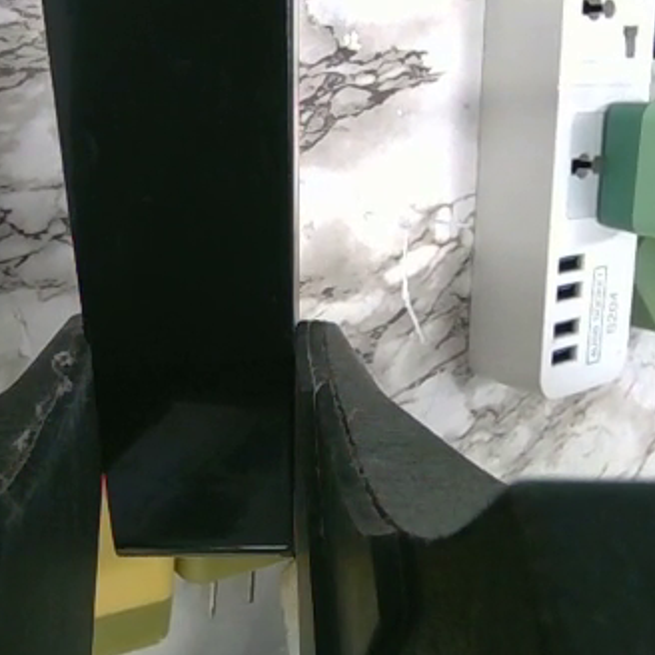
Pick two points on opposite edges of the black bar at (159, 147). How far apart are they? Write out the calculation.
True size ~ 3.0 cm
Edge pixels: (62, 147), (294, 147)
Size in the image = 294 - 62 = 232 px
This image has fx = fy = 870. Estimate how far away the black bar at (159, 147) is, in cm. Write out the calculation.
Depth = focal length * true size / size in the image = 870 * 3.0 / 232 = 11.2 cm
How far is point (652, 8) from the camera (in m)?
0.284
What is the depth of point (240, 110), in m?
0.110
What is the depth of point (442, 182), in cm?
28.5
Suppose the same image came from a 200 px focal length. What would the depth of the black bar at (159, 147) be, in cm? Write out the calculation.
Depth = focal length * true size / size in the image = 200 * 3.0 / 232 = 2.6 cm
